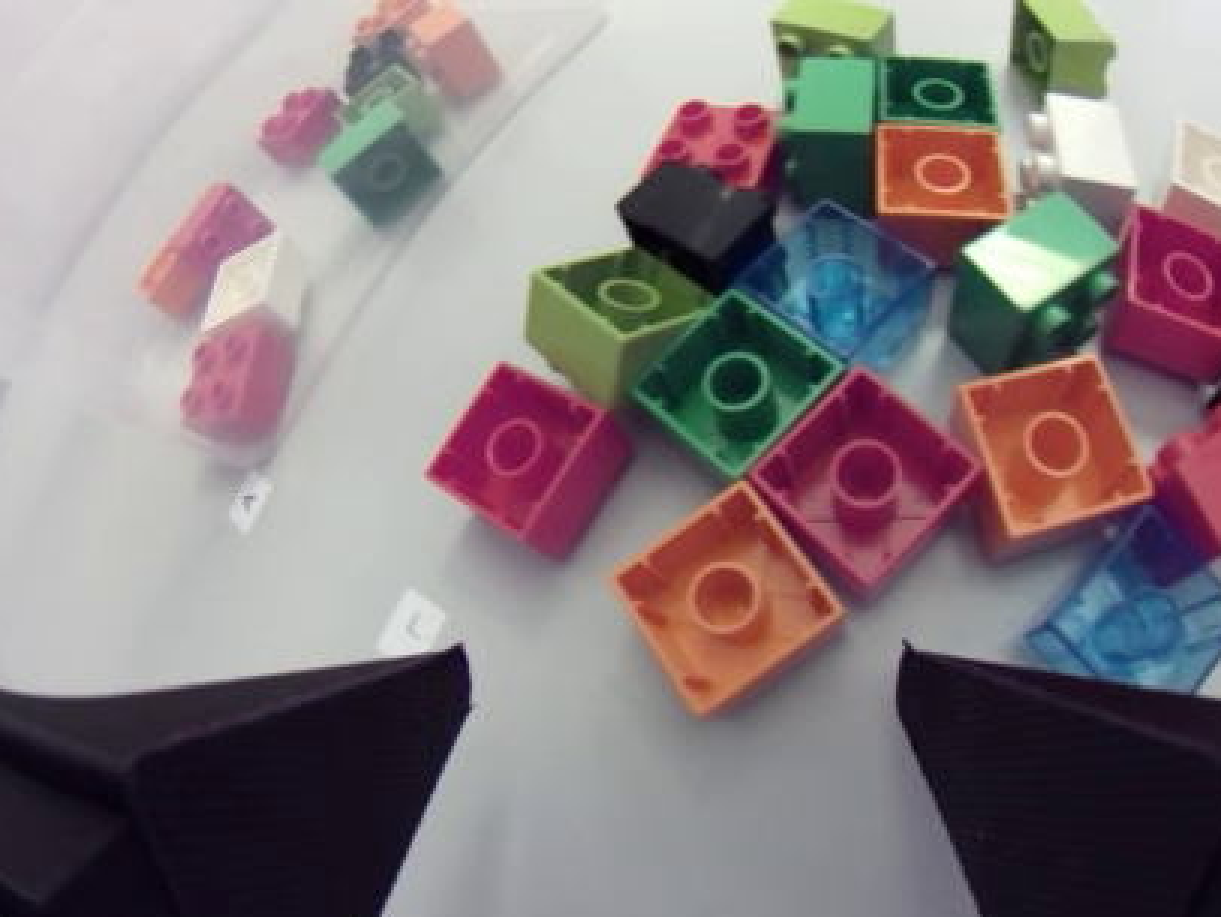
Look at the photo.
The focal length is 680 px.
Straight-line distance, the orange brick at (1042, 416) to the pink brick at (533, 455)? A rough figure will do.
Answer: approx. 11 cm
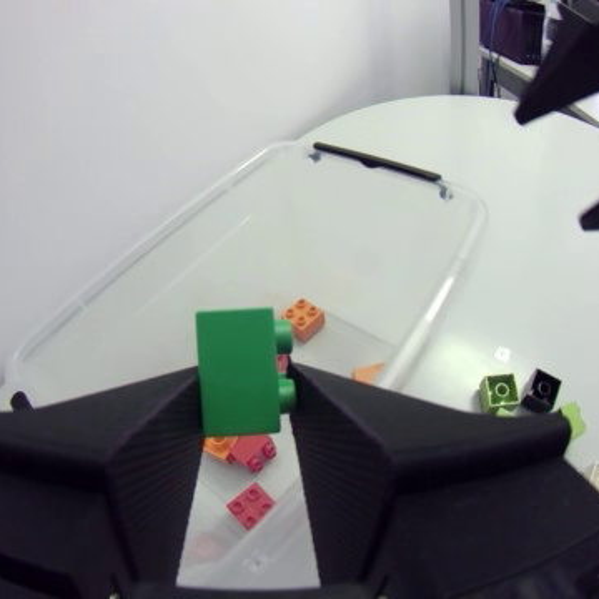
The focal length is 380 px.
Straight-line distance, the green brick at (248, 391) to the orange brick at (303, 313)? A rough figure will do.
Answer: approx. 29 cm
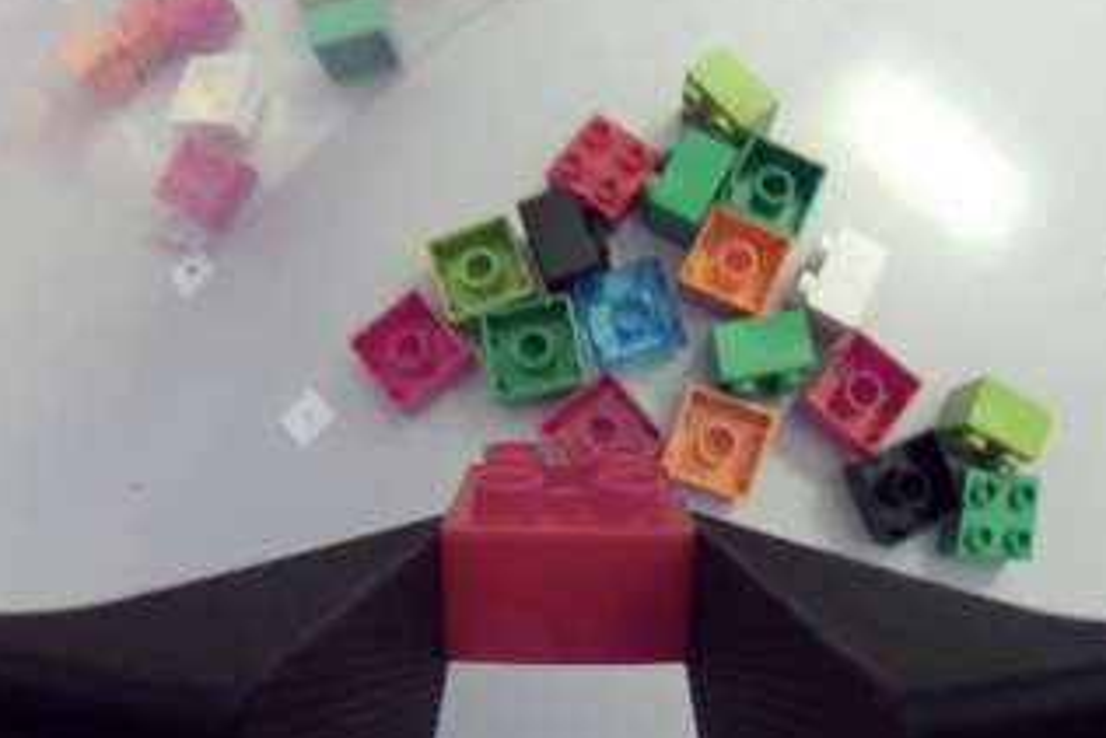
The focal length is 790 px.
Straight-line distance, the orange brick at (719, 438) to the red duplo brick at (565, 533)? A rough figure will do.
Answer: approx. 17 cm
